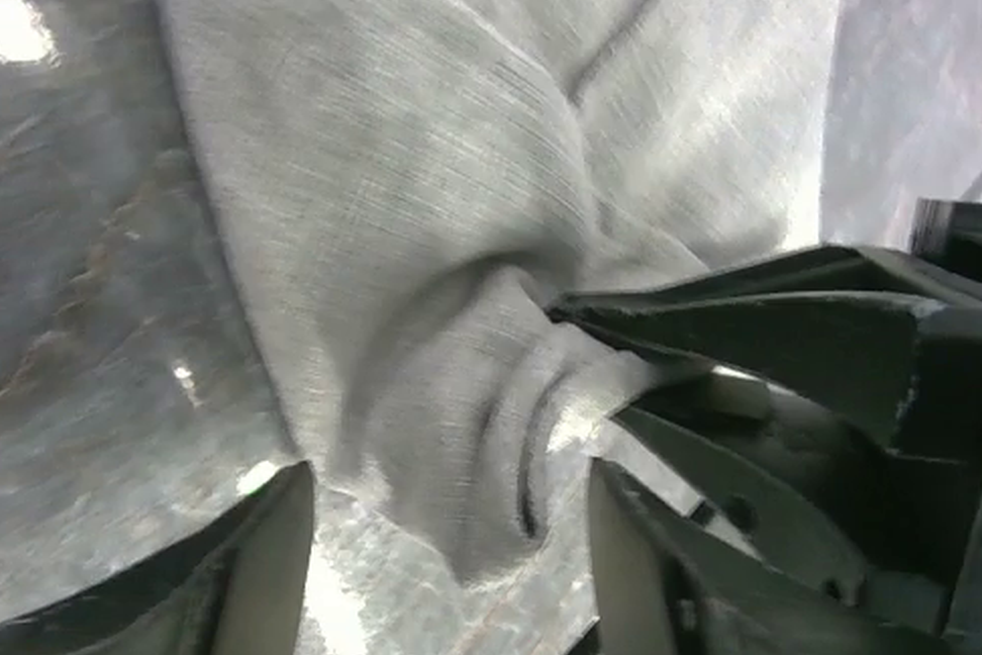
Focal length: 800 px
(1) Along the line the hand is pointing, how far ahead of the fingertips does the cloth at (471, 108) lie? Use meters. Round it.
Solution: about 0.07 m
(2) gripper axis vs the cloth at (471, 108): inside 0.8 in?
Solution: no
